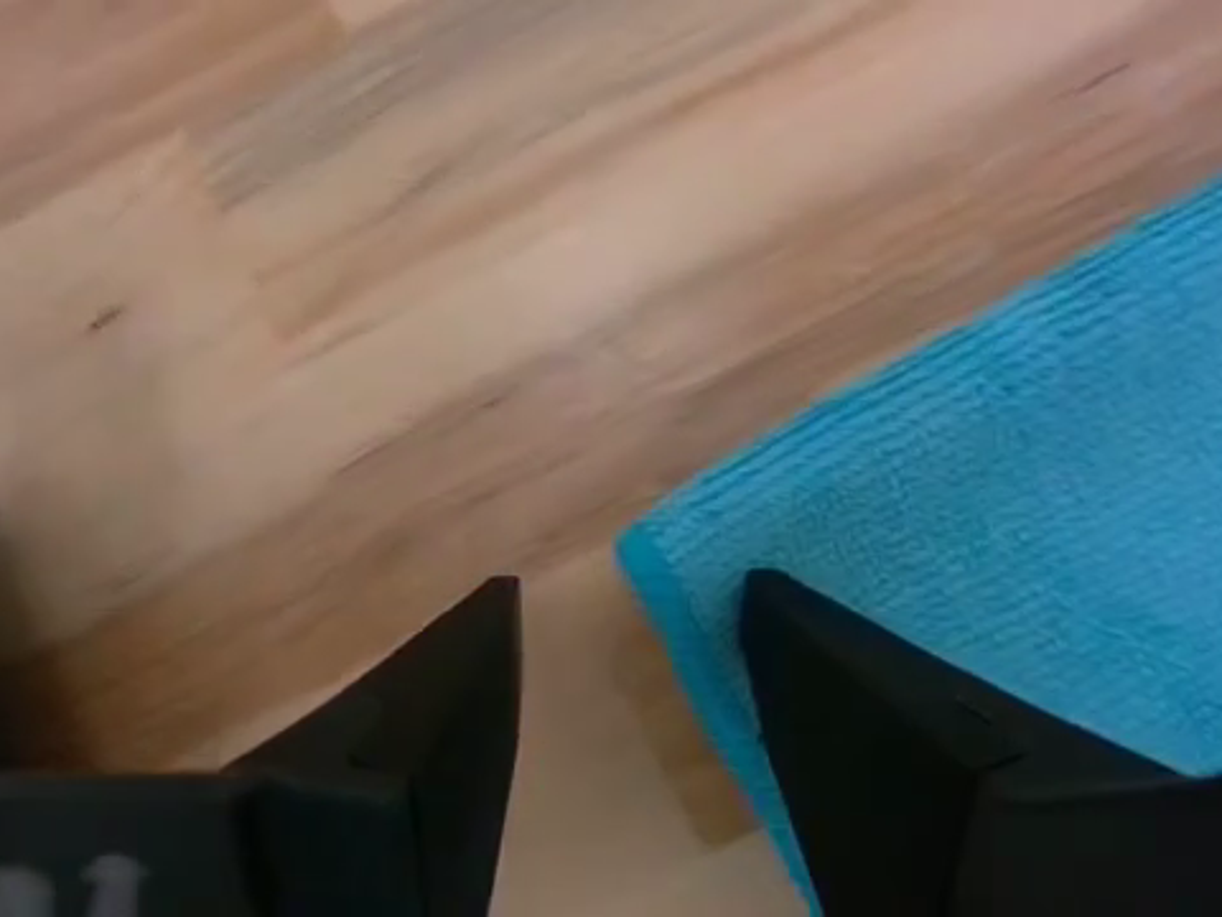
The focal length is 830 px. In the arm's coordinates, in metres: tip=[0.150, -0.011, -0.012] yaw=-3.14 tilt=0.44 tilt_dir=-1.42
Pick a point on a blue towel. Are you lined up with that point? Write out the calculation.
Blue towel: pixel (1067, 497)
Spot straight below the gripper: (628, 609)
Error right in the picture ≈ 0.057 m
Error up in the picture ≈ 0.015 m
Picture right, in the arm's axes = (cos(yaw), sin(yaw)) = (cos(-3.14), sin(-3.14)) = (-1.000, -0.002)
Picture up, in the arm's axes = (-sin(yaw), cos(yaw)) = (0.002, -1.000)
Move = error right × picture right + error up × picture up = 0.057 × (-1.000, -0.002) + 0.015 × (0.002, -1.000) = (-0.057, -0.015) m
Target = tip + move = (0.150, -0.011) + (-0.057, -0.015) = (0.093, -0.026) m
Length of the move = √((-0.057)² + (-0.015)²) = 0.059 m
Lined up (within 0.02 m)? 0.059 ≥ 0.02, so no
